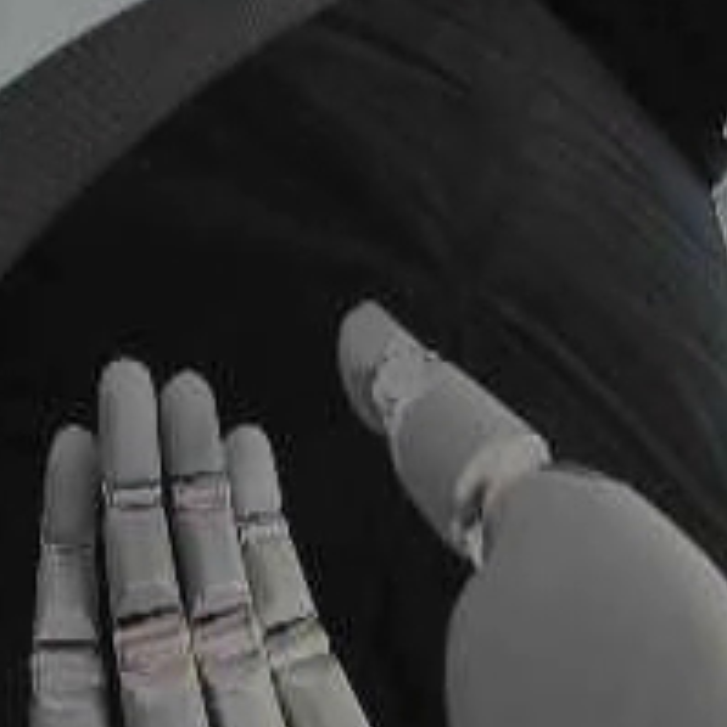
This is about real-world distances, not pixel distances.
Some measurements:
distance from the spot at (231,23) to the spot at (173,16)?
about 10.6 centimeters
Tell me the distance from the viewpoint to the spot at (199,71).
about 39.9 centimeters
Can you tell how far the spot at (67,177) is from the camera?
about 28.6 centimeters
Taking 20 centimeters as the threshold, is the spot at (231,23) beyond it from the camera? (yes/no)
yes
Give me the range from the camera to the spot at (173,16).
about 31.2 centimeters
